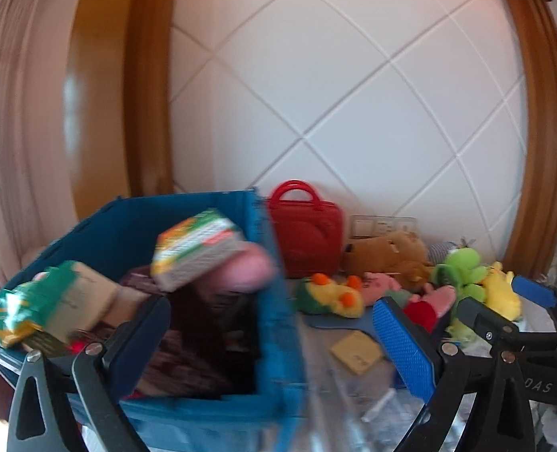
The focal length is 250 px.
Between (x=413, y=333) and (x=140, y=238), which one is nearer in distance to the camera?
(x=413, y=333)

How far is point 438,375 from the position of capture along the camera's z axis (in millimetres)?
56

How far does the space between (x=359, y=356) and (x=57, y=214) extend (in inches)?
56.16

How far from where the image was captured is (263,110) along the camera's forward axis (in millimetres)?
711

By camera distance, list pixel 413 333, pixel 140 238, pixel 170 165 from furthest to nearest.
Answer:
pixel 170 165
pixel 140 238
pixel 413 333

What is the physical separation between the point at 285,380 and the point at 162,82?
793mm

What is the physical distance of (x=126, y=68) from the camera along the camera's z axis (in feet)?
1.808

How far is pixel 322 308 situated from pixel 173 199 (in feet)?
1.569

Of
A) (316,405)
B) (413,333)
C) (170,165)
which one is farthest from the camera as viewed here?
(170,165)

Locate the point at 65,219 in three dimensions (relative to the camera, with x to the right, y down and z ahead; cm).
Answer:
(-106.7, -3.6, 89.9)

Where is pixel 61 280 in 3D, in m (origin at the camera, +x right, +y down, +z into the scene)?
(-0.246, 0.063, 0.194)

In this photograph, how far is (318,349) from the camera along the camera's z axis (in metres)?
0.499

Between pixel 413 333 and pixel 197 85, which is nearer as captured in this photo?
pixel 413 333

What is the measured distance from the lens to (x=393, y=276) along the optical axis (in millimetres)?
633

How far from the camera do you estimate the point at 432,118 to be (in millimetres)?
682

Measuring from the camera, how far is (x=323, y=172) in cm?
77.7

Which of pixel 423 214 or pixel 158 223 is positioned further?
pixel 423 214

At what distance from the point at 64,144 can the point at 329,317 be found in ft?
4.184

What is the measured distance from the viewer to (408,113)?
687 mm

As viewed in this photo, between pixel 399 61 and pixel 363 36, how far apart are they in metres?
0.146

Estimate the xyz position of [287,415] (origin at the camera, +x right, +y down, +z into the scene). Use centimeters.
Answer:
(0.8, 12.7, 13.0)

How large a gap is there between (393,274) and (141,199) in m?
0.738

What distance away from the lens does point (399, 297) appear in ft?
1.838
